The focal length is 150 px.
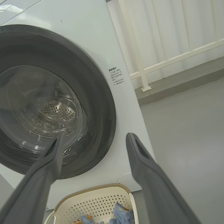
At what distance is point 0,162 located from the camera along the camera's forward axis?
47.7cm

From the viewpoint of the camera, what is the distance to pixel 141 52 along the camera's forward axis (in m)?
1.253

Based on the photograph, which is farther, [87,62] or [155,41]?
[155,41]

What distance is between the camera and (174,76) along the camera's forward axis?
4.439 ft

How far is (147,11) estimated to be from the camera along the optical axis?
1132mm

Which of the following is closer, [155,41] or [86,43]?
[86,43]

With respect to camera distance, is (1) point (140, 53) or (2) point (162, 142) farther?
(1) point (140, 53)

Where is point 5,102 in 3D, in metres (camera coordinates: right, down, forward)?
(-0.342, -0.031, 0.450)

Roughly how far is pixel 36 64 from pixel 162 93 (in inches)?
40.17

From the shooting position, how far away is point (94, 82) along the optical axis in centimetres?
38.2

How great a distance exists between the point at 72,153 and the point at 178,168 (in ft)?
1.470

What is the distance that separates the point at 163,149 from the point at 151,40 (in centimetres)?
84.2

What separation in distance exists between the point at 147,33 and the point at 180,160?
3.081 ft

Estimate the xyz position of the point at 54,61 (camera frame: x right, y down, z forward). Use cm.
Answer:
(-14.0, -12.4, 36.2)

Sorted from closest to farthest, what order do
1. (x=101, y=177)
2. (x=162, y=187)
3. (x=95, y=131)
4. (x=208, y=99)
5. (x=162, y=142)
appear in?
(x=162, y=187)
(x=95, y=131)
(x=101, y=177)
(x=162, y=142)
(x=208, y=99)

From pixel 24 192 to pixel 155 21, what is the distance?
134.4cm

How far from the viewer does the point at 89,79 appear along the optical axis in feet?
1.243

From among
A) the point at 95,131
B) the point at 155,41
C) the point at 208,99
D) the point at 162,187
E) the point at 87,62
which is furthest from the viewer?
the point at 155,41

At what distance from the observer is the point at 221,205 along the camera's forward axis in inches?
19.85

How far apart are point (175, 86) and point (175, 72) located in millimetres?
251

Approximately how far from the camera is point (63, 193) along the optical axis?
0.599 m

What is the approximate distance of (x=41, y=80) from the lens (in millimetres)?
425

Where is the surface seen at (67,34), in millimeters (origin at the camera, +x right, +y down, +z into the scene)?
(-107, -188, 363)
